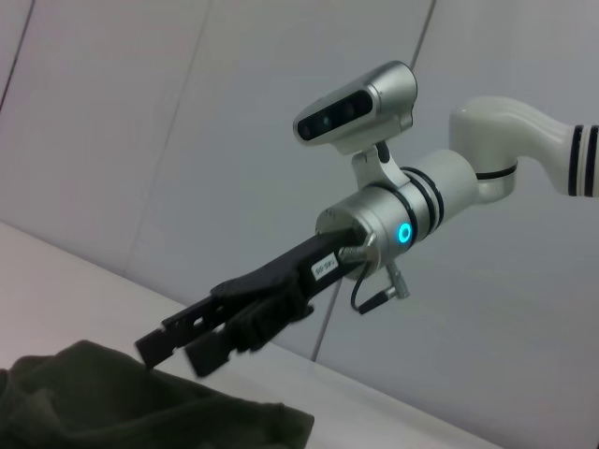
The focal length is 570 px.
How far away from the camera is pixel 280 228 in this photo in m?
0.93

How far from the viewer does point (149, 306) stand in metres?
0.88

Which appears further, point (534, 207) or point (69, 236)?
point (69, 236)

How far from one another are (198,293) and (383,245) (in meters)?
0.58

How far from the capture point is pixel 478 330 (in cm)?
81.1

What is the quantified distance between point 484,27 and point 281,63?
12.59 inches

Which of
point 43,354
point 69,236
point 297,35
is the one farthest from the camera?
point 69,236

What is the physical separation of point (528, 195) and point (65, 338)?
2.029ft

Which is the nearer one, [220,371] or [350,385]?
[220,371]

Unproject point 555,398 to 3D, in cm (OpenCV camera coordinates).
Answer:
(35.0, 22.7, 77.2)

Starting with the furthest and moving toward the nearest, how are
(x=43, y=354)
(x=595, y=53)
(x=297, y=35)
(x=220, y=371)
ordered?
1. (x=297, y=35)
2. (x=595, y=53)
3. (x=220, y=371)
4. (x=43, y=354)

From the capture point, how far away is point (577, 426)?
0.76 metres

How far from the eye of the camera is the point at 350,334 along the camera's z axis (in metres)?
0.88

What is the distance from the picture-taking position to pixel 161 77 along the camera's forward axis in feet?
3.40

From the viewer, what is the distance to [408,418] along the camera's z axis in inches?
29.39

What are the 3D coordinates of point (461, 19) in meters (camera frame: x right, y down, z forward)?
(0.248, -0.310, 0.852)

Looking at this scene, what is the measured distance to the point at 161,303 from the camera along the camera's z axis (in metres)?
0.92

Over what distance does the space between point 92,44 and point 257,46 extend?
344mm

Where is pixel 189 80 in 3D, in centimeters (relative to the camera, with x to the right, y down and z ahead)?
(-18.5, -26.2, 101.4)

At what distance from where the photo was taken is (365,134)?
476 mm

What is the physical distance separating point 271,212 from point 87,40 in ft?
1.67

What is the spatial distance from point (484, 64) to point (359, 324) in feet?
1.40

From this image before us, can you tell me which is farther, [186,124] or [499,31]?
[186,124]
